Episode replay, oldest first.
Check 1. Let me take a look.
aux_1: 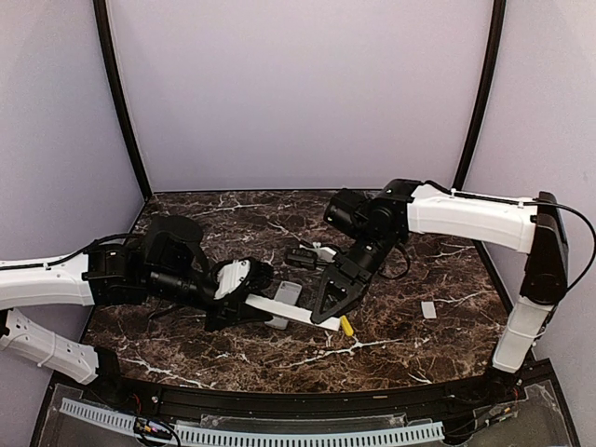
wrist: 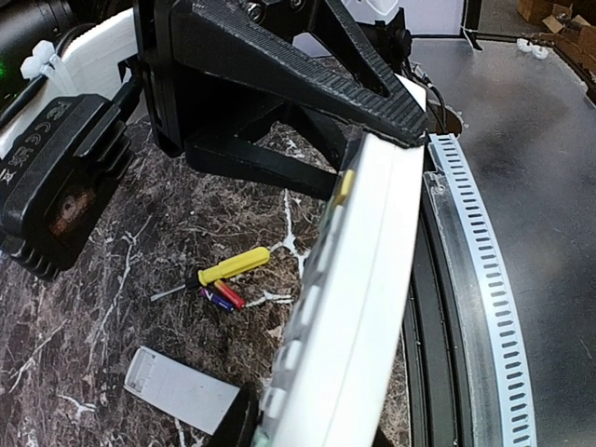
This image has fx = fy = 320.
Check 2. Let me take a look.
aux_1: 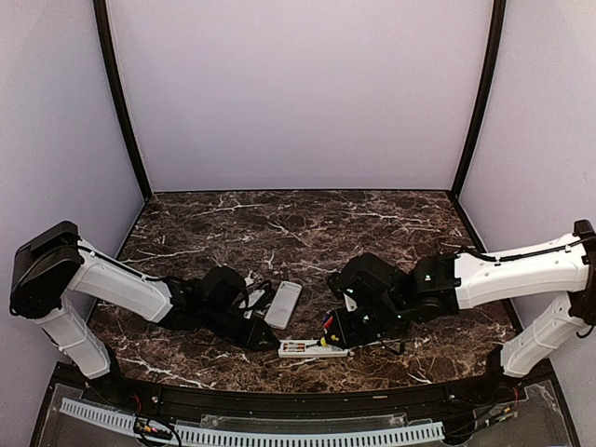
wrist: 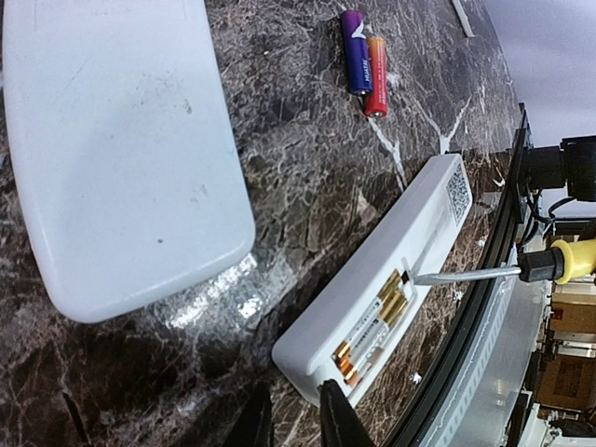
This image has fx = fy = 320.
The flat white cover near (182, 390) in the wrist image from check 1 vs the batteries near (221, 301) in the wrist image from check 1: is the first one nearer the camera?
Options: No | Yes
Yes
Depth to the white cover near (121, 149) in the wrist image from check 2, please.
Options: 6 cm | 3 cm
6 cm
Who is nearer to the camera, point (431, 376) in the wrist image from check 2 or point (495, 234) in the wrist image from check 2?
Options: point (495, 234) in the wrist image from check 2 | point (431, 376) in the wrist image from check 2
point (431, 376) in the wrist image from check 2
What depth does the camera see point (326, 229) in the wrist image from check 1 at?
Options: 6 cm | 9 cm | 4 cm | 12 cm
9 cm
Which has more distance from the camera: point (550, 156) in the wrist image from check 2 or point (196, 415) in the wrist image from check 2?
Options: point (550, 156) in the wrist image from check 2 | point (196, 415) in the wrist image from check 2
point (550, 156) in the wrist image from check 2
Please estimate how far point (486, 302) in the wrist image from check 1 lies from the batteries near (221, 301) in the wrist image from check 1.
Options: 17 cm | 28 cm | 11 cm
28 cm
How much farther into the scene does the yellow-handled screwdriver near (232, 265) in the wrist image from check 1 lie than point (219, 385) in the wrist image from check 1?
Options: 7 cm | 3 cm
7 cm
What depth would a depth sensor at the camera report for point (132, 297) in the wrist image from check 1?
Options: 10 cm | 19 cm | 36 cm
36 cm
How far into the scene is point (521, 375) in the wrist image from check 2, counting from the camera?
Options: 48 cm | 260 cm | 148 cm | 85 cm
48 cm
